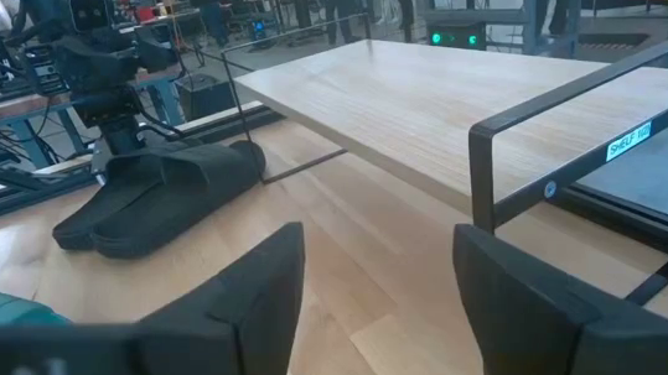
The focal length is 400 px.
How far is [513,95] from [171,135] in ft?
2.08

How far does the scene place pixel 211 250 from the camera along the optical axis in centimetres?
42.8

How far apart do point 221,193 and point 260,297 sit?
0.46 metres

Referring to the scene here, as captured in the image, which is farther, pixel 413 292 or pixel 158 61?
pixel 158 61

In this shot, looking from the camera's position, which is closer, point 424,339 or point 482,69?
point 424,339

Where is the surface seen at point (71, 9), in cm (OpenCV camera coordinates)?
(-32.3, -21.9, 49.7)

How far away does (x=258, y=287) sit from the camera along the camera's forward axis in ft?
0.23

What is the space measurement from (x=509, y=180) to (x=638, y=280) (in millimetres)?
203

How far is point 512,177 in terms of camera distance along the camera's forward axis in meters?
0.17

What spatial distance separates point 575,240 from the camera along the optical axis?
0.34 metres

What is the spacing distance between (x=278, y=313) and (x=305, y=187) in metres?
0.43

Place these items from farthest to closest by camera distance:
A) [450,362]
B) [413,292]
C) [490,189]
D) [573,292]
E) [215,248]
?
1. [215,248]
2. [413,292]
3. [450,362]
4. [490,189]
5. [573,292]

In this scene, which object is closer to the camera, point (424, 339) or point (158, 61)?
point (424, 339)

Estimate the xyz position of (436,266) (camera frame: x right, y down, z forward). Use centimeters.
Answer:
(8.8, 6.8, 34.6)

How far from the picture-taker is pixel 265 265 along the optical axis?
78 millimetres

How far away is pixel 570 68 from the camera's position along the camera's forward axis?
11.65 inches

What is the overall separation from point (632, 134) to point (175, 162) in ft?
1.60

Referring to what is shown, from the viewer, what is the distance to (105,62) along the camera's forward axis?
0.51 m

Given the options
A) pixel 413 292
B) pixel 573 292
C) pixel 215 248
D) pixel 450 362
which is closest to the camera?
pixel 573 292

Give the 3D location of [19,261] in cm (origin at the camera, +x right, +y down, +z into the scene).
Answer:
(-37.2, 8.8, 48.5)

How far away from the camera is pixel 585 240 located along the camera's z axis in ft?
1.10

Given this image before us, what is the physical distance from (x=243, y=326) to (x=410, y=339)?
0.25 meters

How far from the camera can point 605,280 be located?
0.30m
